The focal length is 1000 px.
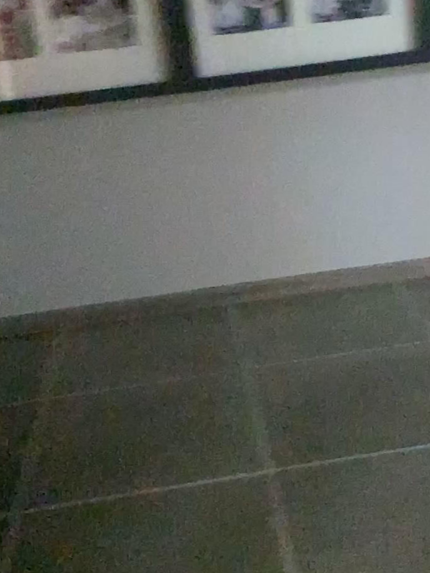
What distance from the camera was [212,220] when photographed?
3.98 m

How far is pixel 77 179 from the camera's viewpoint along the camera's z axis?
388 centimetres

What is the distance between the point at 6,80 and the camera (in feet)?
12.2

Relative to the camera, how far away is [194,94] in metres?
3.82

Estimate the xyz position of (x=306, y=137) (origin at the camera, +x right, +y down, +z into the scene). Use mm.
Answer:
(362, -592, 3904)

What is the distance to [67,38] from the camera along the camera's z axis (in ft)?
12.1

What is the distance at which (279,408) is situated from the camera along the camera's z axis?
310 centimetres

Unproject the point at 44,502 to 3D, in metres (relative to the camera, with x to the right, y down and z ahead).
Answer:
(-0.45, 0.57, 2.76)

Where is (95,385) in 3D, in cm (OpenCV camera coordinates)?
(-40, 33, 342)

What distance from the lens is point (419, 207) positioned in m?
4.03

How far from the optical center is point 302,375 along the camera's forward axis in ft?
10.8

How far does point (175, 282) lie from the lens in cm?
404
